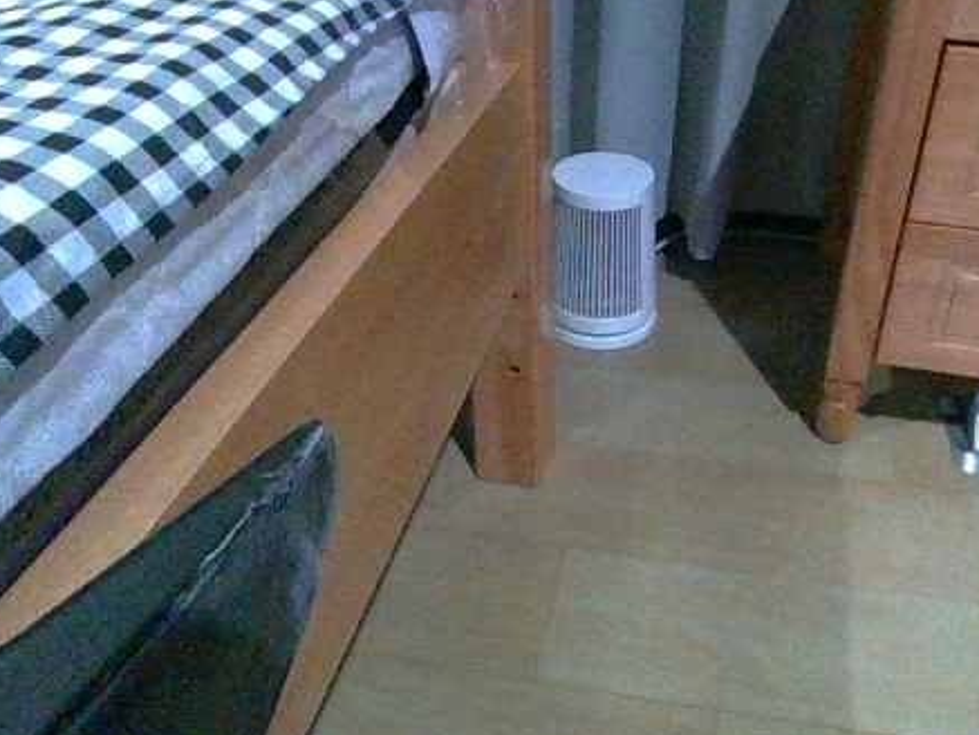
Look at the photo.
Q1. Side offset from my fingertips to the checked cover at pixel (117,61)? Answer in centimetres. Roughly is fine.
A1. Probably 17 centimetres to the left.

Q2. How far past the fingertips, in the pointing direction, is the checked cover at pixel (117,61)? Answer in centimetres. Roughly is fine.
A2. Close to 21 centimetres.

